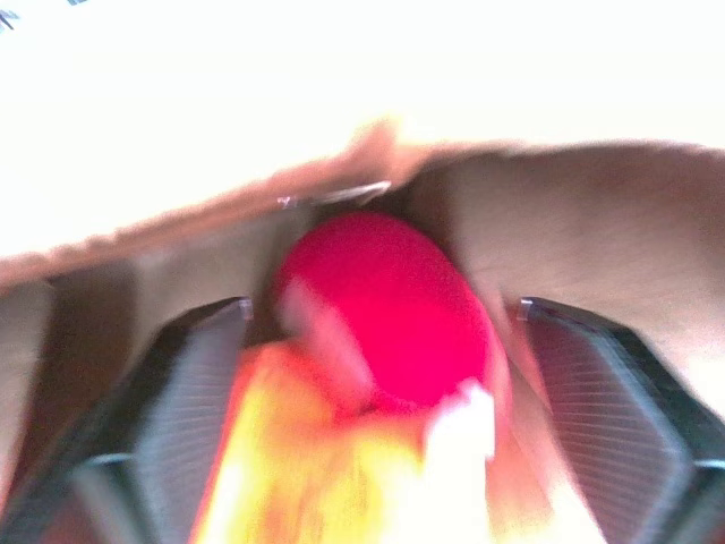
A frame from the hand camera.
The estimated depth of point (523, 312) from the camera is 105 millimetres.
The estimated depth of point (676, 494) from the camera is 60 millimetres.
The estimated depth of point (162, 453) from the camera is 65 millimetres.
